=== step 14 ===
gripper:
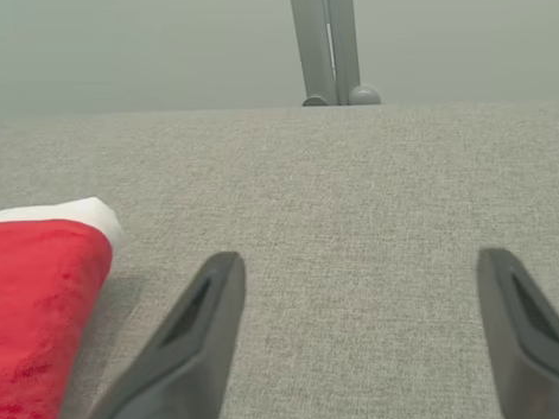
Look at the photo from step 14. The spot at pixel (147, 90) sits 0.772 m from the camera.
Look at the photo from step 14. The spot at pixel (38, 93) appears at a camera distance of 0.812 m.
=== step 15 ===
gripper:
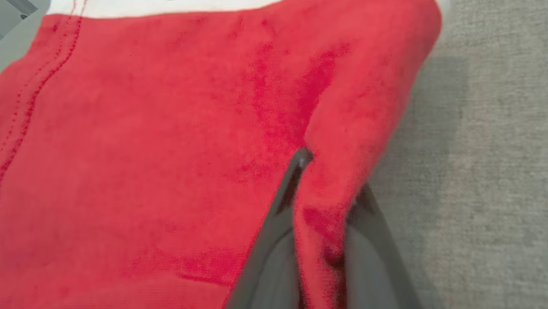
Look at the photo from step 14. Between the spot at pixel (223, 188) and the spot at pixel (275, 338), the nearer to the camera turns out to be the spot at pixel (275, 338).
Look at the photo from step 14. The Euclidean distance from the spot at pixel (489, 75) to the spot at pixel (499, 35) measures 0.048 m.
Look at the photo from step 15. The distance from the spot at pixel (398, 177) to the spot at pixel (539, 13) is 0.074 m.
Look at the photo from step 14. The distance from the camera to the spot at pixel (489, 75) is 0.653 m.
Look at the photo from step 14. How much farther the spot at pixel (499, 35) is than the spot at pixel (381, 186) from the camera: 0.322 m.
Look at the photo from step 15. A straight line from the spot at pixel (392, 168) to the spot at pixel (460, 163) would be 0.020 m long.
